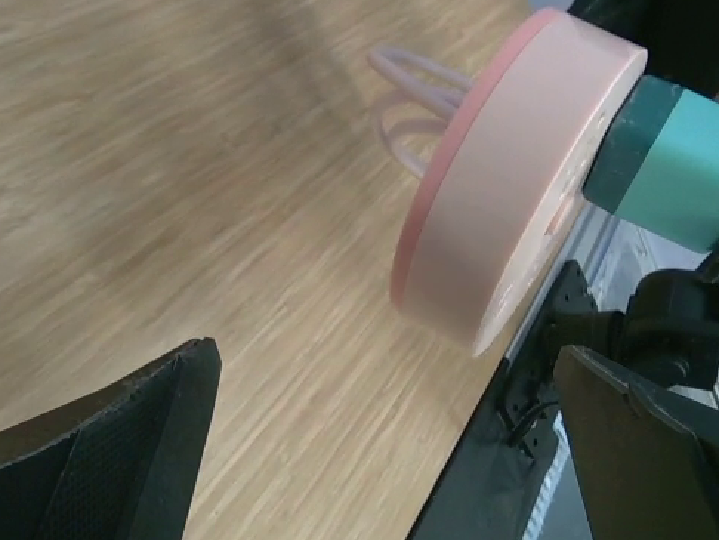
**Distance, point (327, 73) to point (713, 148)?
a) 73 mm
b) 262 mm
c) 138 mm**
b

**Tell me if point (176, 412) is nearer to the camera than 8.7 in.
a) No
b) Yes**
b

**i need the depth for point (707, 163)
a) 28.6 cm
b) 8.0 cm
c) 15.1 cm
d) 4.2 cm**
c

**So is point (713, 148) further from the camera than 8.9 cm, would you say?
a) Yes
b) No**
a

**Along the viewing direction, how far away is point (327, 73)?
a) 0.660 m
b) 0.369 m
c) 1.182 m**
b

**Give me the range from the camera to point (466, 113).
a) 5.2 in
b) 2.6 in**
a

